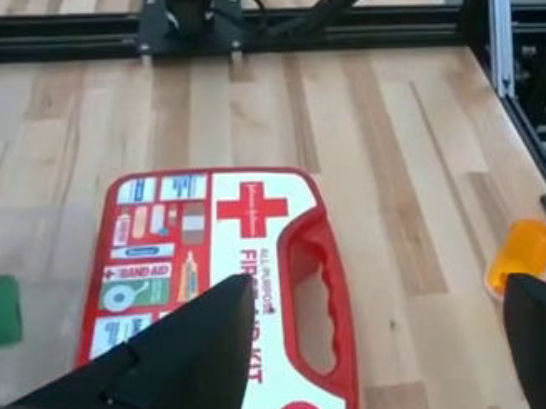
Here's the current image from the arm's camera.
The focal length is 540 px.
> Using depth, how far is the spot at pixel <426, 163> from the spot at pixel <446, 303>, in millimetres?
169mm.
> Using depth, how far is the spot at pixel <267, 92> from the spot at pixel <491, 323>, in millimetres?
362mm.
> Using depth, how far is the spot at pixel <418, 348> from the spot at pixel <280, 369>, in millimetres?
147mm.
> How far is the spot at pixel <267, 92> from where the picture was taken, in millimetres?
638mm.
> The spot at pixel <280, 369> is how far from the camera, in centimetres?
32.4cm.
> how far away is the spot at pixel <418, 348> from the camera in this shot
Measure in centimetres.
41.9cm.
